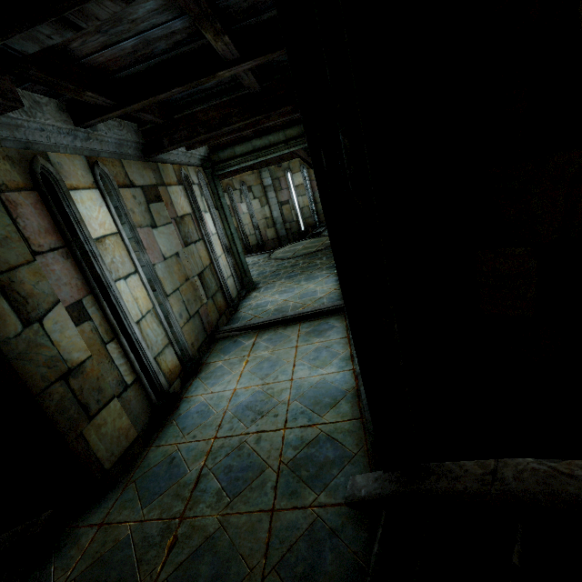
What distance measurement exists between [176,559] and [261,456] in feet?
3.63

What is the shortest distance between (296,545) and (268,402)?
1.83 metres

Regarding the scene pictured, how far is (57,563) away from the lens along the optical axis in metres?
2.77

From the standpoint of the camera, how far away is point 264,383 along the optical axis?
4.53 metres

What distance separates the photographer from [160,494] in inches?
125

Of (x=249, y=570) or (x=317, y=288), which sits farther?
(x=317, y=288)

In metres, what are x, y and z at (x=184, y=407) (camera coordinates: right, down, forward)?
(-1.65, 1.81, 4.50)

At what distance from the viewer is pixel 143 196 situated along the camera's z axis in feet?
16.8

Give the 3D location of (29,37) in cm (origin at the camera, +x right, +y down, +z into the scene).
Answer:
(-191, -185, 212)

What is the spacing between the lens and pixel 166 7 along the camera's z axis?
257cm

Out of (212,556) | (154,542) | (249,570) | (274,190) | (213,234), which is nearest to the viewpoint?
(249,570)

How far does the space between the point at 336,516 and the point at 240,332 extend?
14.5ft

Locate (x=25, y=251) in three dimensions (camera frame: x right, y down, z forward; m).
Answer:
(-2.73, -0.41, 2.99)

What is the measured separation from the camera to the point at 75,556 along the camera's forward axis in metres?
2.79

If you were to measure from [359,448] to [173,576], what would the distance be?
1.94m

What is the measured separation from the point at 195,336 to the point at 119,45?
174 inches

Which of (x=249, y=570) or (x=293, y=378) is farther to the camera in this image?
(x=293, y=378)

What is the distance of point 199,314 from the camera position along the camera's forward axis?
20.2 ft

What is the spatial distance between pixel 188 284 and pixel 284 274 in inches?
178

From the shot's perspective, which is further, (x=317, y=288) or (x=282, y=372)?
(x=317, y=288)

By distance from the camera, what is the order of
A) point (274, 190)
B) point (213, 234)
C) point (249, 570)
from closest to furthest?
point (249, 570)
point (213, 234)
point (274, 190)

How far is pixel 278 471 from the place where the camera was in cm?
304

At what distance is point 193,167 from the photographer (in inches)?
294
